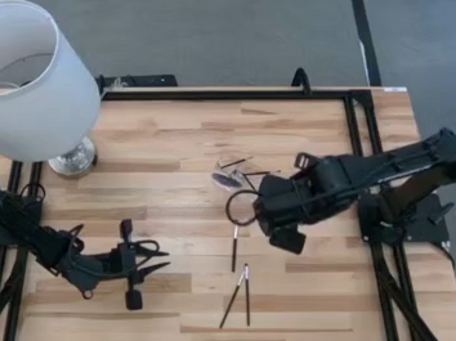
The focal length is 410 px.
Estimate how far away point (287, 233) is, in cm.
74.1
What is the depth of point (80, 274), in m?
0.741
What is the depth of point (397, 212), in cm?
88.1
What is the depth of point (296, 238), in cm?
74.0
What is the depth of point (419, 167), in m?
0.601
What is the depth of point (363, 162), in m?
0.602
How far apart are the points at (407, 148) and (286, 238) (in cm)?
25.5
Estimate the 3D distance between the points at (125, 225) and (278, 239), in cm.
31.9
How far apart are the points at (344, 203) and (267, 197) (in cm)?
12.0
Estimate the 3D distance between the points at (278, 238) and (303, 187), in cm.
14.9
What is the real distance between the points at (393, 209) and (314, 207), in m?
0.368
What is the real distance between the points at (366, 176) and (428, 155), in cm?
10.6
